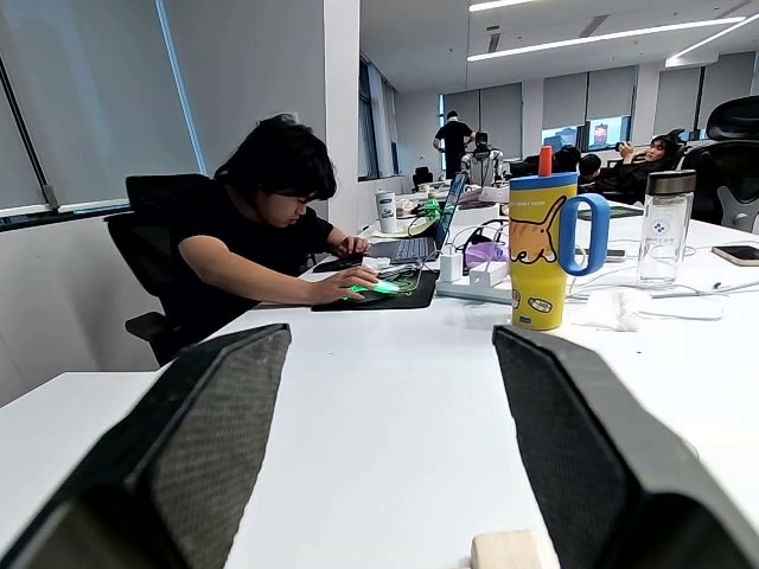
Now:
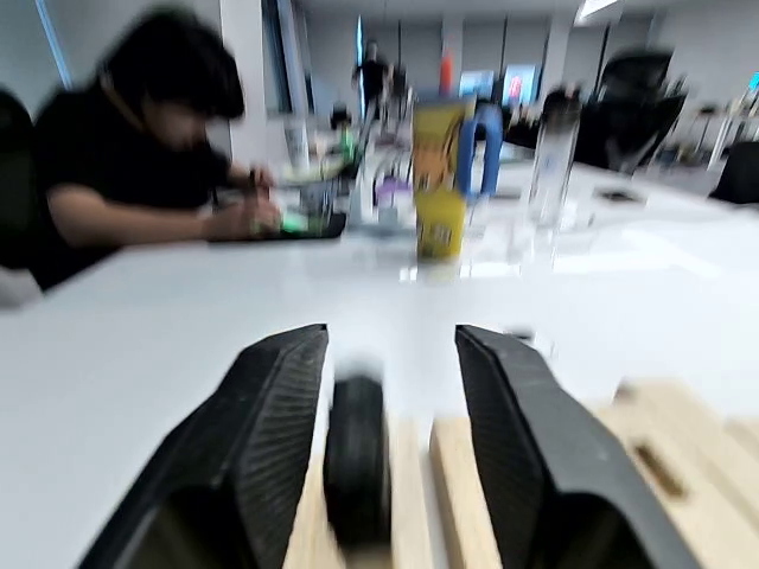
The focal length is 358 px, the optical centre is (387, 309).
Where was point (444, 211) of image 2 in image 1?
[543, 283]
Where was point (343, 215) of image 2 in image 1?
[432, 274]
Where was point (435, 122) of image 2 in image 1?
[534, 201]
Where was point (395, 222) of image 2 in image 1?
[487, 284]
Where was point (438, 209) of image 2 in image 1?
[537, 281]
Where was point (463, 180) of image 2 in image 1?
[566, 256]
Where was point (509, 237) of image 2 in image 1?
[618, 306]
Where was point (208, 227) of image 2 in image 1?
[310, 295]
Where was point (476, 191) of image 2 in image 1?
[581, 267]
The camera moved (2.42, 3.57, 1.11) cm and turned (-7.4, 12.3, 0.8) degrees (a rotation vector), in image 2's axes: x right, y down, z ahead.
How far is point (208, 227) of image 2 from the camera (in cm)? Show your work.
Match in image 1: (310, 295)
Lens distortion: small
Corrected for the turn = (310, 295) rotated by (7.4, -12.3, -0.8) degrees = (222, 247)
Shift in y = 247 − 227 = 20 px
Pixels from centre = 247 − 309 = -62 px
Depth = (focal length × move down − pixels from centre × move ahead) ÷ shift = (358 × 3.57 − (-62) × 1.11) ÷ 20 = (1278.06 − (-68.82)) ÷ 20 = 1346.88 ÷ 20 = 67.3 cm
